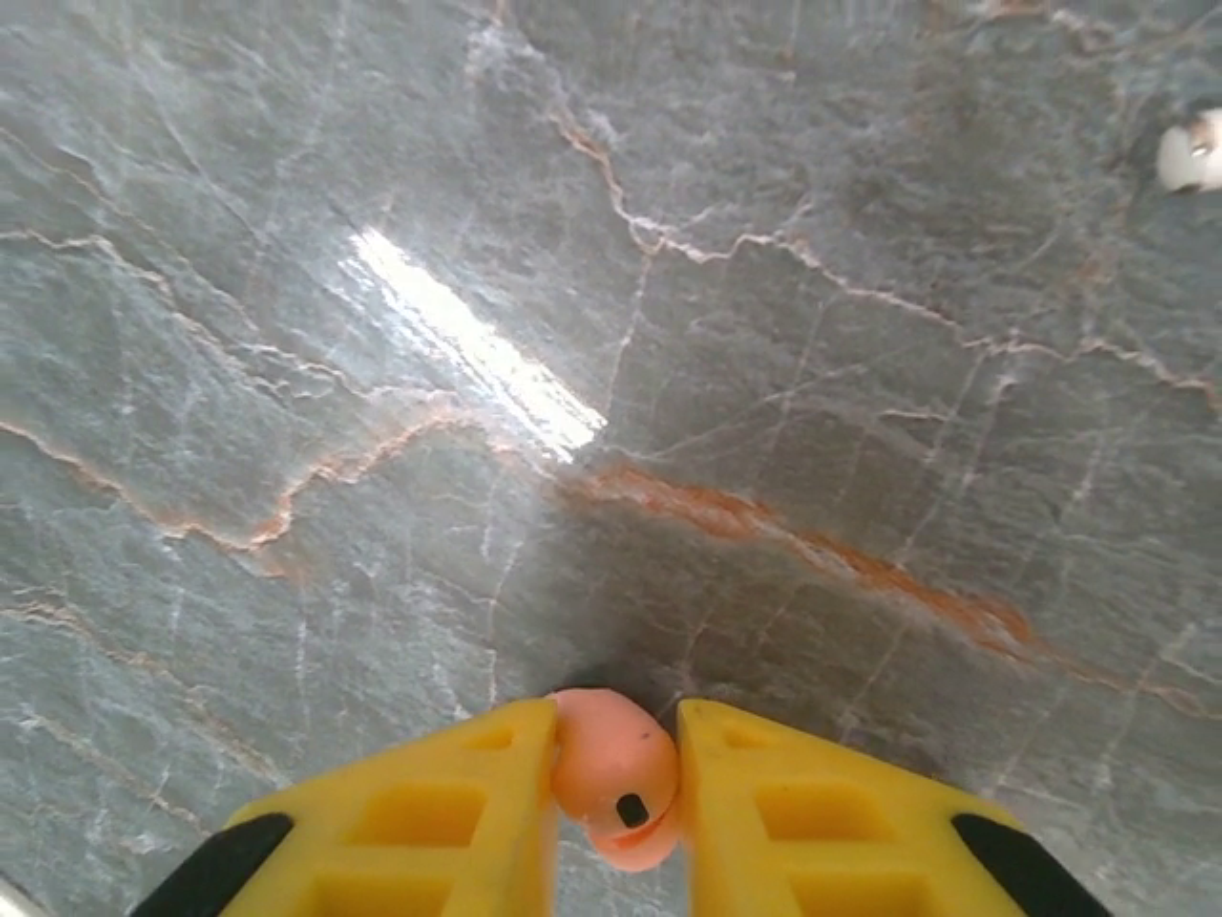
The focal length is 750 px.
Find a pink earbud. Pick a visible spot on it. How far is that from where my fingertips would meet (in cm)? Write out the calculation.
Where the fingertips would meet: pixel (621, 733), depth ≈ 9.3 cm
Pink earbud: pixel (611, 765), depth ≈ 8.6 cm
Ahead = object depth - fingertip depth = 8.6 - 9.3 = -0.7 cm
Right of the fingertips ≈ -0.1 cm
Down from the fingertips ≈ 0.1 cm
Straight-line distance = √(ahead² + right² + down²) = √((-0.7)² + (-0.1)² + 0.1²) = 0.7 cm
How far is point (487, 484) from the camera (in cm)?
9.5
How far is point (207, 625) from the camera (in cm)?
11.8
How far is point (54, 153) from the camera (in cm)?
9.6
